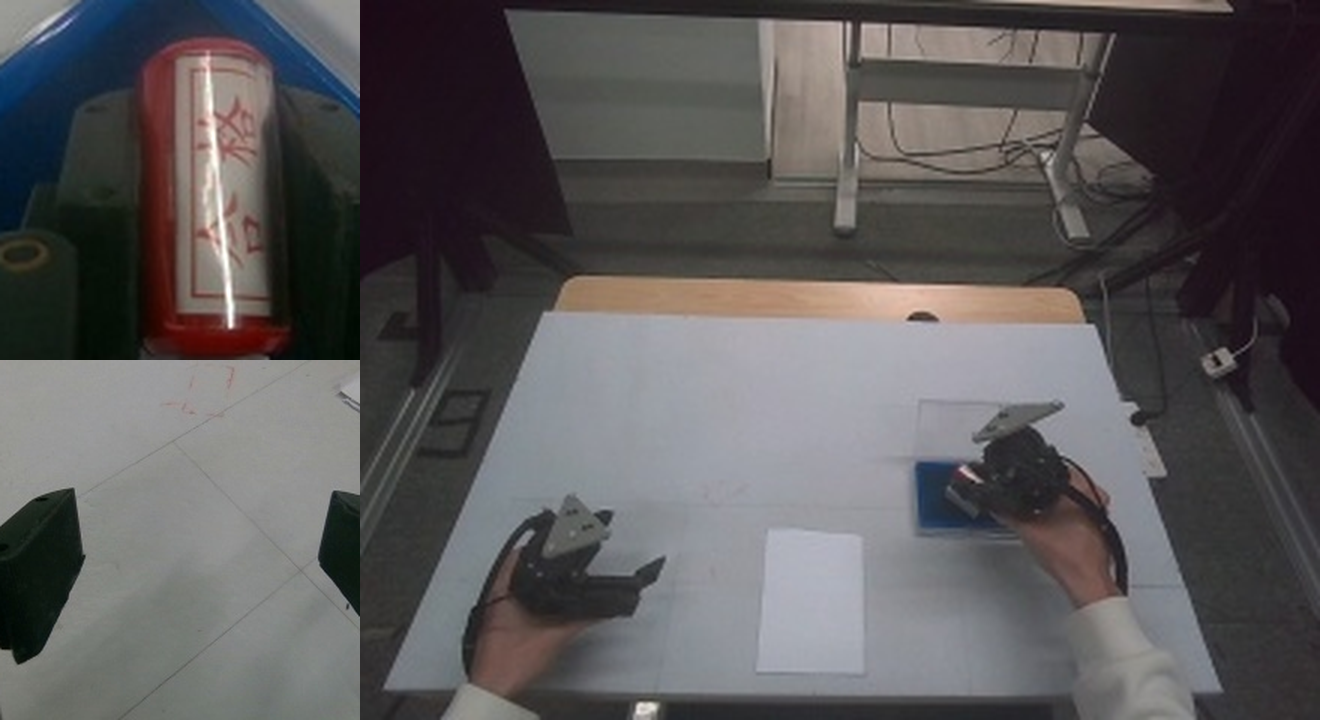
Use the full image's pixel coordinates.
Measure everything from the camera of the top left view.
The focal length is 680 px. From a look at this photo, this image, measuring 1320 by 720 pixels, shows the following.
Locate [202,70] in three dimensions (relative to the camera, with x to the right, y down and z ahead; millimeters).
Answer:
(3, -15, 93)

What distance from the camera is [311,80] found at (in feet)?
0.47

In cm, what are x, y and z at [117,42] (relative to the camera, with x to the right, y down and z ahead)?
(-1.4, -3.0, 14.4)

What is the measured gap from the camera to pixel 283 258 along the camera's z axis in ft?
0.29

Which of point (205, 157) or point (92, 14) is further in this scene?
point (92, 14)

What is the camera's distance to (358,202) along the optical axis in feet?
0.24

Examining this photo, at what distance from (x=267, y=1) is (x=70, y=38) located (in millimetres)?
52

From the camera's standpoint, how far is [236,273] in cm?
8.5

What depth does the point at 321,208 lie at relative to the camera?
0.259 ft

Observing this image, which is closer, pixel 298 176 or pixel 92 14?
pixel 298 176

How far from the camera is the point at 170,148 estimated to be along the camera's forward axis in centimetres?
9.0

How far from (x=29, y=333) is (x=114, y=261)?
0.02 m

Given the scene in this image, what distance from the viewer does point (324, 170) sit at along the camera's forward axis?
7.9 centimetres

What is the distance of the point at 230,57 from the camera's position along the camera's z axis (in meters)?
0.09

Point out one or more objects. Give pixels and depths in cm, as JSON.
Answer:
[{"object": "red cylindrical stamp", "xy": [211, 195], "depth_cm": 8.7}]

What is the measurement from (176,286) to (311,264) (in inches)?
0.64
